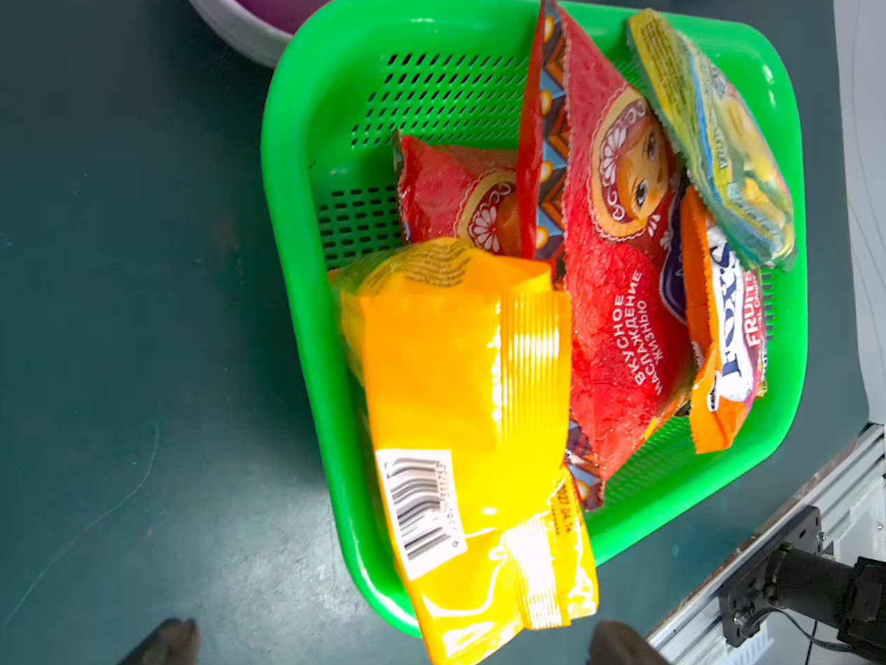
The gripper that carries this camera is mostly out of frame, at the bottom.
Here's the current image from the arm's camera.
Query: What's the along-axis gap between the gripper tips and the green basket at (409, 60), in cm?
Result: 18.1cm
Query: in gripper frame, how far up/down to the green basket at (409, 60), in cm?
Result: up: 11.5cm
